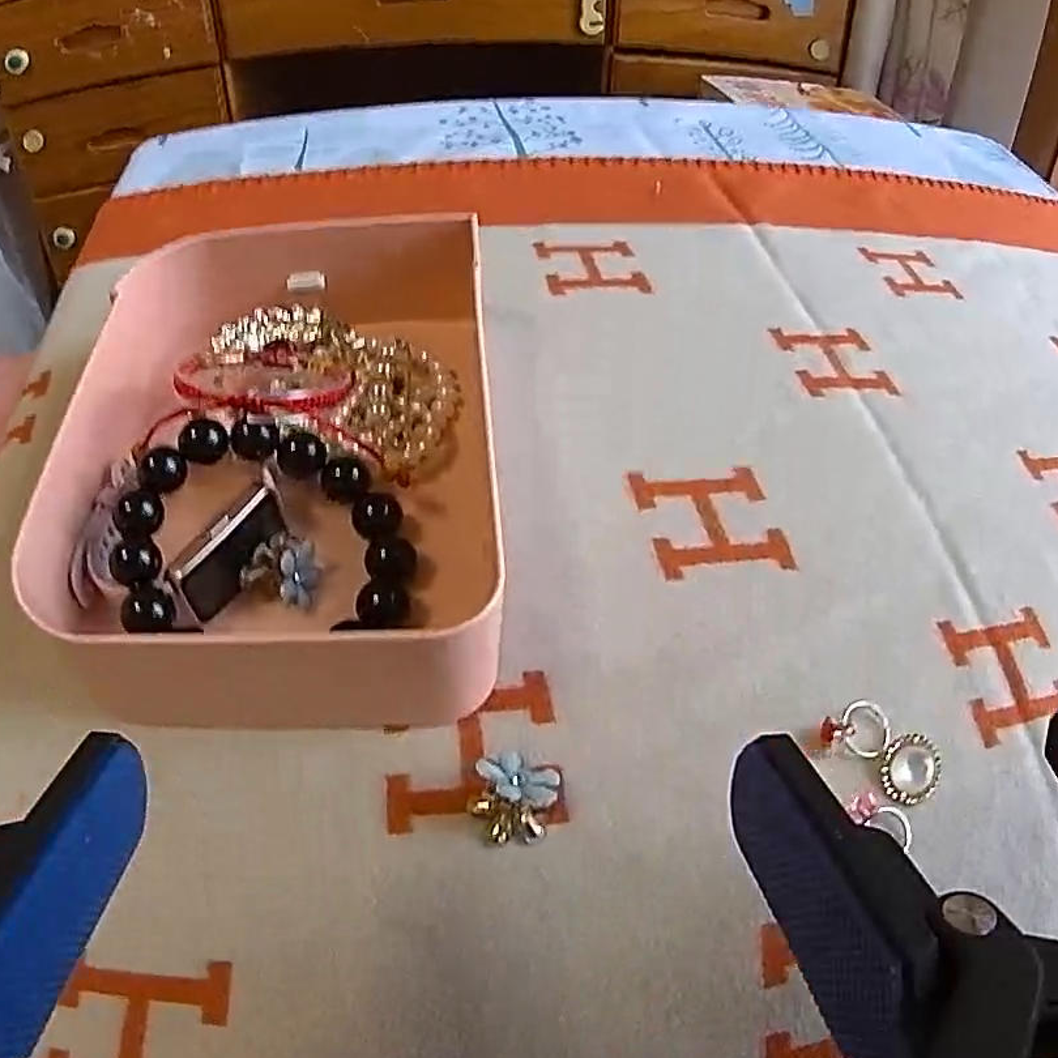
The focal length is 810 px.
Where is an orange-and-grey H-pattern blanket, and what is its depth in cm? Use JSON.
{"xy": [696, 375], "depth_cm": 29.4}
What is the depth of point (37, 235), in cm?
113.9
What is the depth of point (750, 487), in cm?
25.6
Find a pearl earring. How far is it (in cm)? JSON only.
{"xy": [912, 769], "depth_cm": 18.8}
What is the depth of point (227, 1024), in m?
0.160
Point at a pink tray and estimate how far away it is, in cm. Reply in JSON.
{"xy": [304, 689], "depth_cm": 19.1}
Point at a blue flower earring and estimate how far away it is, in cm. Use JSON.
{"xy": [516, 793], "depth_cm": 18.9}
